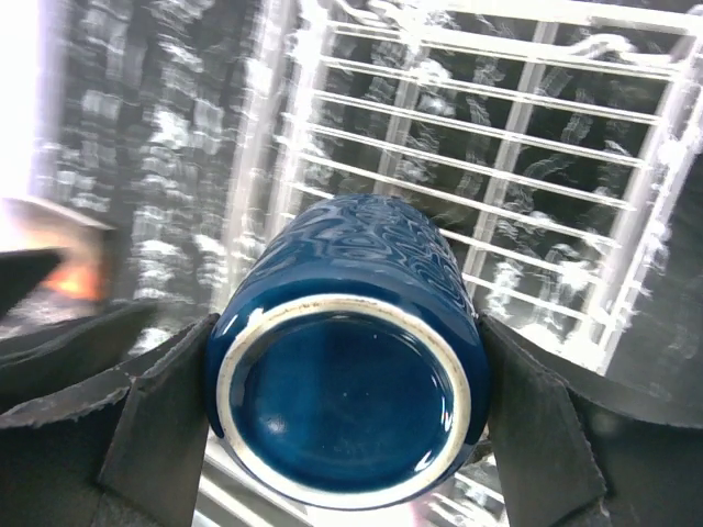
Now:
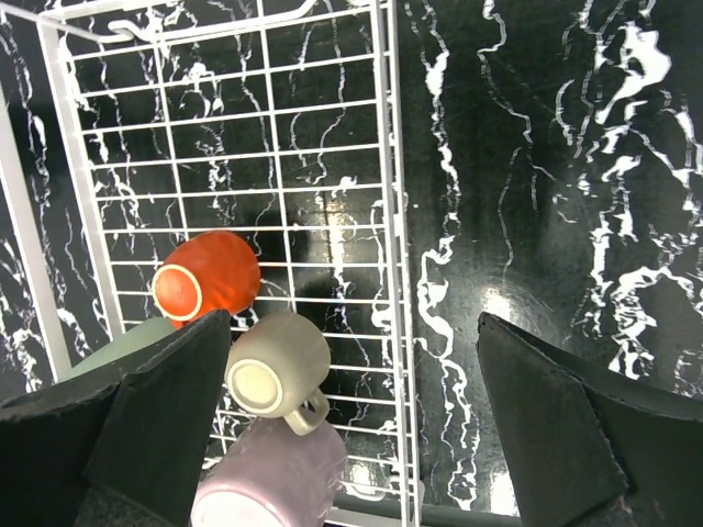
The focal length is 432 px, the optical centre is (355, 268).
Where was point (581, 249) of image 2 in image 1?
out of view
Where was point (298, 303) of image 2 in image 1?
hidden
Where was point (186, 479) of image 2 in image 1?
on the gripper
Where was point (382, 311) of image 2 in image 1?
hidden
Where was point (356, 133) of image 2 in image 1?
[578, 182]
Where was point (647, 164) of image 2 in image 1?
out of view
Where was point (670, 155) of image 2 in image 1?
out of view
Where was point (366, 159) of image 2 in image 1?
[577, 209]
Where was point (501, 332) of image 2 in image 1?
on the gripper
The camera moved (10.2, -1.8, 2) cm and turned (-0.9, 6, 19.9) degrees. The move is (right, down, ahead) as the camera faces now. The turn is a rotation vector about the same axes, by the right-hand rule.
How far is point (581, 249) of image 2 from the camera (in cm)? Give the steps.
In image 1: out of view, so can't triangulate
Depth ≈ 29.6 cm
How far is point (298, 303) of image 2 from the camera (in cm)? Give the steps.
In image 1: hidden, so can't triangulate
Depth ≈ 36.9 cm
